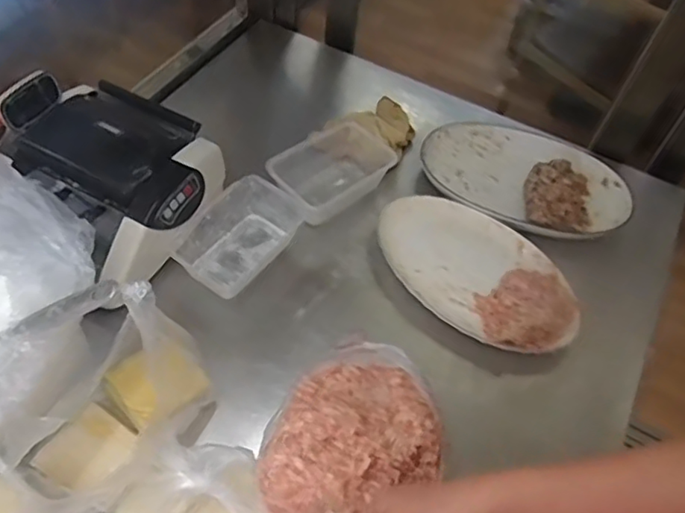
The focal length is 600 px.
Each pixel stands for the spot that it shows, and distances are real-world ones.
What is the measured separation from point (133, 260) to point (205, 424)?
201 mm

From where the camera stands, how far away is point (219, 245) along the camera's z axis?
2.589 ft

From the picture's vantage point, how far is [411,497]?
1.511 feet

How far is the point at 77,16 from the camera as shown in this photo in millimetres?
2040

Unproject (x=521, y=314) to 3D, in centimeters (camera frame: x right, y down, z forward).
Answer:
(21.7, 7.0, 72.3)

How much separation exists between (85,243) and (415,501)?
38.1cm

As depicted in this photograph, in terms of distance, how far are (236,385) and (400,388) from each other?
0.19m

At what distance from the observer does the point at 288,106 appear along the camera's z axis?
1.46m

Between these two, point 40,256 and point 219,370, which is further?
point 219,370

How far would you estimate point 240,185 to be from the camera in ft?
2.59

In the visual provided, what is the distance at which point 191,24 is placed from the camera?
2.25 metres

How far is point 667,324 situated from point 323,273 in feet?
4.72

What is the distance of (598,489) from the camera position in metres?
0.39

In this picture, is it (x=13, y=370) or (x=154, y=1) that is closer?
(x=13, y=370)

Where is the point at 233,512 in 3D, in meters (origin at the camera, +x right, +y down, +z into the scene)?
(-0.108, 0.252, 0.588)

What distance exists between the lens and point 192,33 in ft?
7.42

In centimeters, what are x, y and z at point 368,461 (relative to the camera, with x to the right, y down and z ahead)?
(2.4, 19.1, 55.5)

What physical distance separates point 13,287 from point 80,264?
0.06 m

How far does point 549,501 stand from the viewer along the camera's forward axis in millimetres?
408

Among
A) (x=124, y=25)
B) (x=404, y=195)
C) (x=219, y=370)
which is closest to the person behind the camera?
(x=219, y=370)

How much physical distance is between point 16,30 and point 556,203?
6.238ft

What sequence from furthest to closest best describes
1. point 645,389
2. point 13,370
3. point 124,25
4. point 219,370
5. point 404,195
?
1. point 124,25
2. point 645,389
3. point 404,195
4. point 219,370
5. point 13,370

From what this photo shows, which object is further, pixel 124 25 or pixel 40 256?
pixel 124 25
